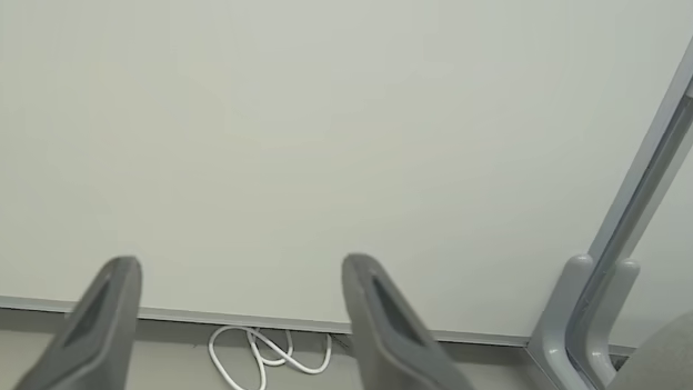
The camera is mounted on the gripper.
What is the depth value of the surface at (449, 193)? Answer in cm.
79.4
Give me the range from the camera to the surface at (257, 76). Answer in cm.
66.8
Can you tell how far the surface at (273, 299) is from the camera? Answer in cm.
81.8
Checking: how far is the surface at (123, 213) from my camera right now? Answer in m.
0.709
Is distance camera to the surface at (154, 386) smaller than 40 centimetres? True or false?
false
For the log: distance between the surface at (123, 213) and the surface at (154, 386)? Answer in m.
0.260
